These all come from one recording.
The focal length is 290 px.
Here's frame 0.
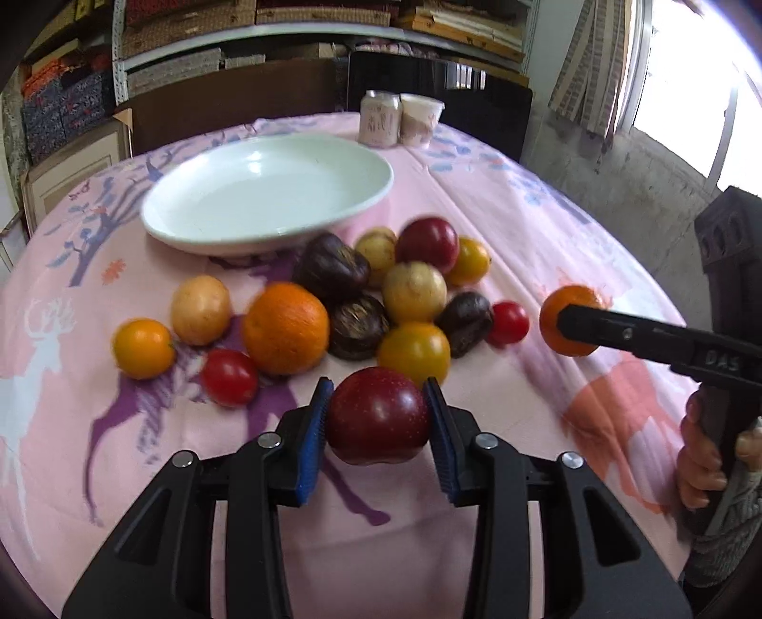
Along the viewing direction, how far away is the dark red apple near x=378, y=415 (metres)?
0.090 metres from the camera.
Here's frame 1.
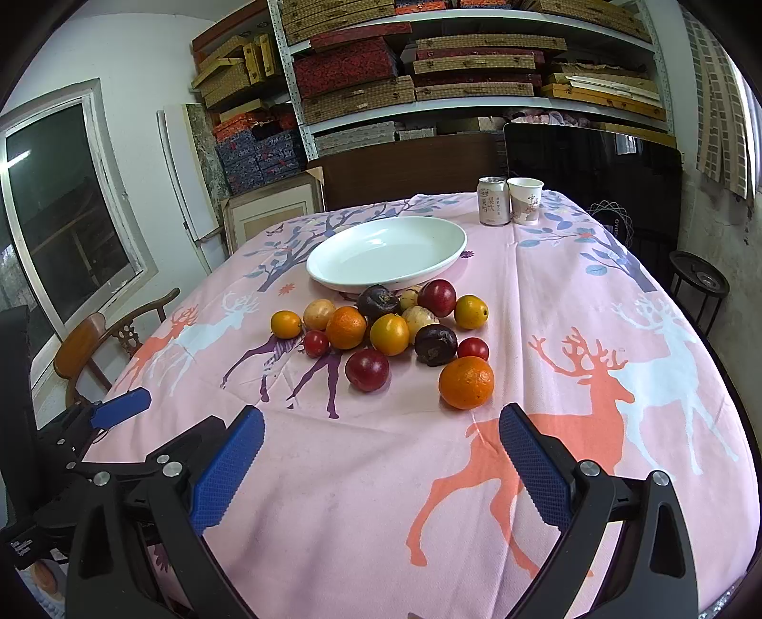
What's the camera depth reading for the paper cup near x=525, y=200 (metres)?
I'd say 0.467 metres.
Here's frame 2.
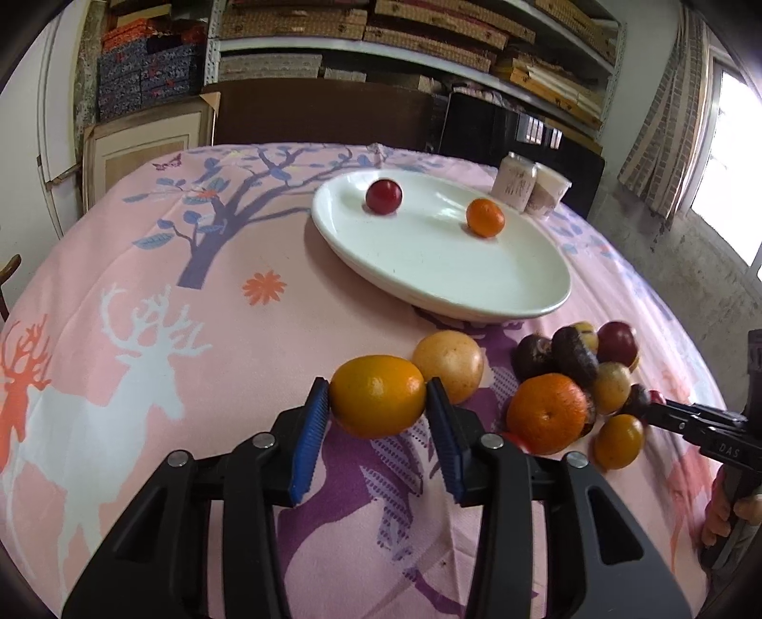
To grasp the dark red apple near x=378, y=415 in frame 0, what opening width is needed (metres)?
Looks like 0.036 metres.
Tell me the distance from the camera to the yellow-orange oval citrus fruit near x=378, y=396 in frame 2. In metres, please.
0.105 metres from the camera.
